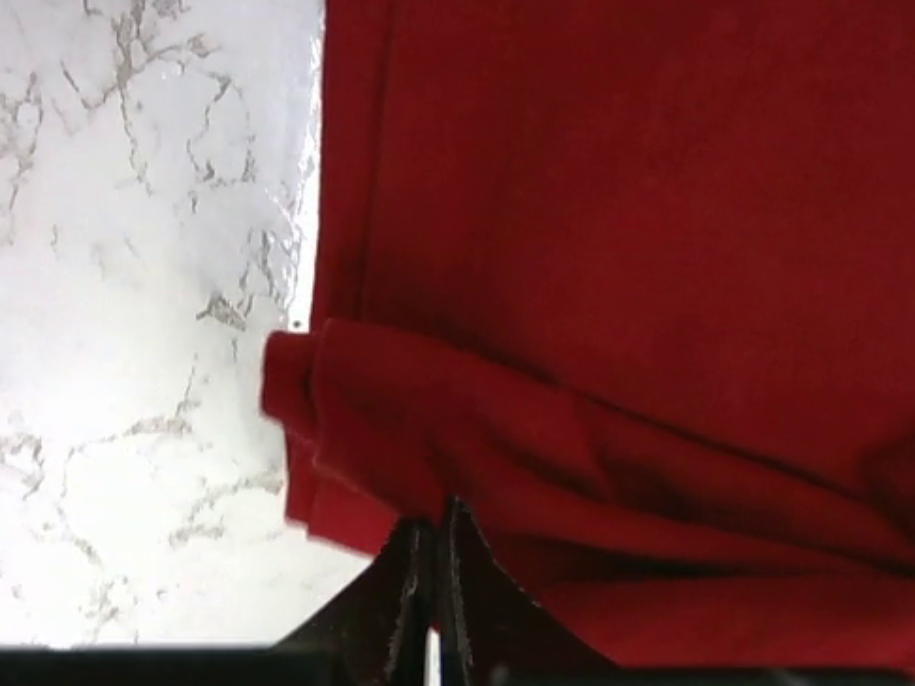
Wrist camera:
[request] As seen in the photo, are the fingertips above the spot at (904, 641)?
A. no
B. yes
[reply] B. yes
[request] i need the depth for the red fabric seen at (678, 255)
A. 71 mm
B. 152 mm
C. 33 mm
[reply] B. 152 mm
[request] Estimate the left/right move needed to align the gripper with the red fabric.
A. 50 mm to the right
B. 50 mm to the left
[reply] A. 50 mm to the right
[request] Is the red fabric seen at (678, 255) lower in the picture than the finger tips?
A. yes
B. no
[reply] B. no
